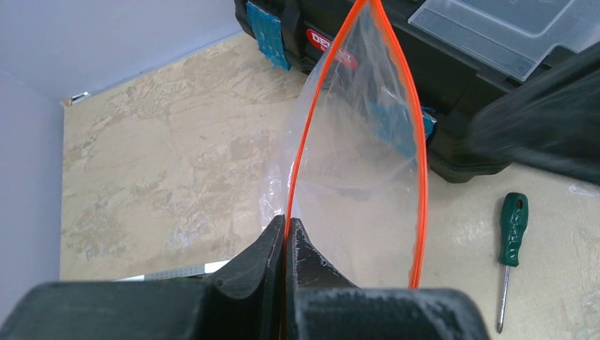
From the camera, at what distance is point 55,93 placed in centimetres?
61.0

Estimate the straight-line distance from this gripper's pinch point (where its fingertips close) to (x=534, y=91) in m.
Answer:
0.11

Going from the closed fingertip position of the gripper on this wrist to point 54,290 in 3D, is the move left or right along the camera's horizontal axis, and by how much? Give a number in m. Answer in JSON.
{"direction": "left", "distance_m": 0.019}

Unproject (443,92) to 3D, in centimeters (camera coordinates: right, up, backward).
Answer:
(12.4, 7.0, -26.8)

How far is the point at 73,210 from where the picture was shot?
524 mm

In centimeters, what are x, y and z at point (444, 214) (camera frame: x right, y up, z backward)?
(18.3, -5.5, -39.4)

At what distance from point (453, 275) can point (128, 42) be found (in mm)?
648

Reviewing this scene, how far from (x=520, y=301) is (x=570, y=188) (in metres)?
0.15

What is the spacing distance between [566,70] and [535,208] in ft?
1.25

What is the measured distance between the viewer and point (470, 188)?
1.304ft

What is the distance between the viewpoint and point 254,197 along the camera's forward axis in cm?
45.9

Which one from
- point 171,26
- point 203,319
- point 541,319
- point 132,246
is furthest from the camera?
point 171,26

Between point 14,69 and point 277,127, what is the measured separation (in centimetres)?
49.3

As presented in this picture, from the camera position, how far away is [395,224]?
40.5 centimetres

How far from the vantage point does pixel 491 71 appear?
0.23 m

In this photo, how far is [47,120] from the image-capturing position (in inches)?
23.06

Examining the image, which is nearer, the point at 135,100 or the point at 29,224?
the point at 29,224

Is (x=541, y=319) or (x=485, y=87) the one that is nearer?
(x=485, y=87)

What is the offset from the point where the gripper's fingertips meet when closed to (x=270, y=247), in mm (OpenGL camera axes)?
(-4, 0, 48)

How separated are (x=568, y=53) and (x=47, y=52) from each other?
28.48 inches

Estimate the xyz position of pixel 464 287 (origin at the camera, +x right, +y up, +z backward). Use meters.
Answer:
(0.192, -0.138, -0.362)

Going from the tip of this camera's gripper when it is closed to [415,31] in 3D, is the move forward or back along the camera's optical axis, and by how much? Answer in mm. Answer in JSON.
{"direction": "forward", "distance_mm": 104}

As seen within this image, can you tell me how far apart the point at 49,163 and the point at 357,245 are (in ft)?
1.88

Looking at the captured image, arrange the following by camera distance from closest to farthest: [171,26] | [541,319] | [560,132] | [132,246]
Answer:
[560,132], [541,319], [132,246], [171,26]

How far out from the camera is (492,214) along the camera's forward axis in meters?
0.38

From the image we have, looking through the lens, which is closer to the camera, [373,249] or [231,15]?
[373,249]

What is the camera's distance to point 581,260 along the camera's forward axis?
34.6 cm
